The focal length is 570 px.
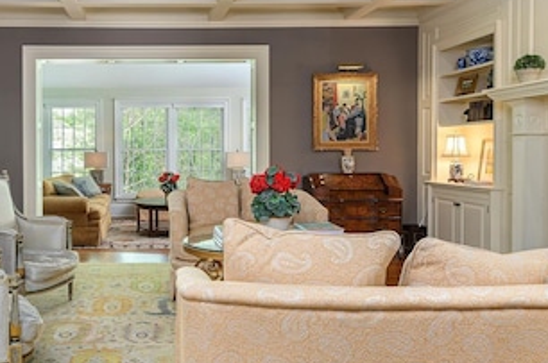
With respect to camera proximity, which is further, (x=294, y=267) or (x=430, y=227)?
(x=430, y=227)

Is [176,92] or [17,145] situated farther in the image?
[176,92]

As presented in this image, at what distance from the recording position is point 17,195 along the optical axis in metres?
6.26

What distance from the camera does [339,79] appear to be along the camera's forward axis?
6.92m

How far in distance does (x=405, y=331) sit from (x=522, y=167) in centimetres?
387

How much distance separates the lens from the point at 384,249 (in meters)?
1.76

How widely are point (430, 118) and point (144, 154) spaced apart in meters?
5.53

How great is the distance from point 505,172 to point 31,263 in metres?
4.09

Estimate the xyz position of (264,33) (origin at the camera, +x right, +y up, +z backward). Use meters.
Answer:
(-0.15, 1.76, -6.82)

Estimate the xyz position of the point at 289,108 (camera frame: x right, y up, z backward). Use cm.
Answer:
(14, 87, -689)

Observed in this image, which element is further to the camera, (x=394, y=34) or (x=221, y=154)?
(x=221, y=154)

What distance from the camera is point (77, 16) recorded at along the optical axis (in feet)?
19.9

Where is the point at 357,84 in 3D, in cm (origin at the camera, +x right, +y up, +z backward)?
(92, 113, -697)

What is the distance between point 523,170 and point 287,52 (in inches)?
117

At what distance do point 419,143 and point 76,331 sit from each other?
486 centimetres

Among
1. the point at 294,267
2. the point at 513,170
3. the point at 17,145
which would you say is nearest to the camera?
the point at 294,267

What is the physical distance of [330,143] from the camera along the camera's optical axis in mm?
6949

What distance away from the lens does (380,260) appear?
1752 millimetres

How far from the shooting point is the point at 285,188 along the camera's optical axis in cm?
369

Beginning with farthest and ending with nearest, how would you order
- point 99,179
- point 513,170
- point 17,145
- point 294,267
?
point 99,179 → point 17,145 → point 513,170 → point 294,267

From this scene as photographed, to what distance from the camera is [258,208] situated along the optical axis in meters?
3.73

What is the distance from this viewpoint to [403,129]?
719 cm

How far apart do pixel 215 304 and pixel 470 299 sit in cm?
63
